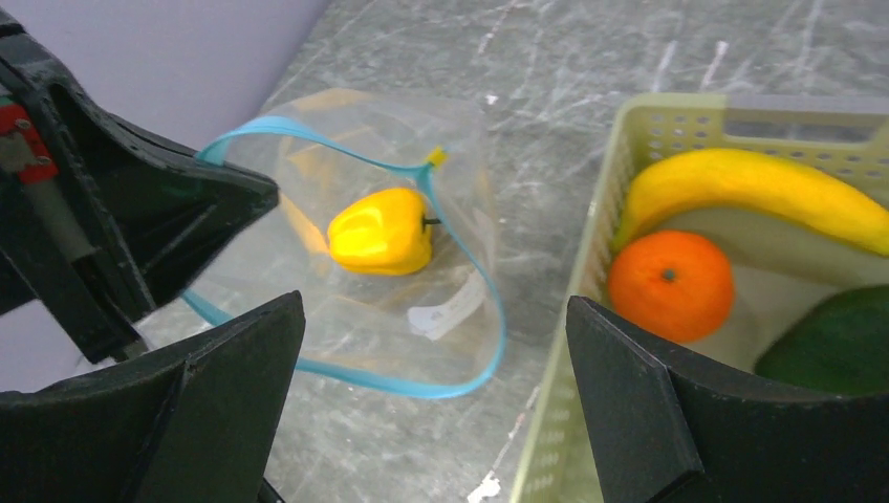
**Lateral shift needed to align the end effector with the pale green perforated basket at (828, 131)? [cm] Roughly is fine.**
right by 23 centimeters

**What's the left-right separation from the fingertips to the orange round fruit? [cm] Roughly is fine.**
right by 14 centimeters

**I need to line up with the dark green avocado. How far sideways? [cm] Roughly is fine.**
right by 21 centimeters

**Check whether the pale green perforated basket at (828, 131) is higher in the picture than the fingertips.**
yes

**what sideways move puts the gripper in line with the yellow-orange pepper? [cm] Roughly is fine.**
left by 6 centimeters

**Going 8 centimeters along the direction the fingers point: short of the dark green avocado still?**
no

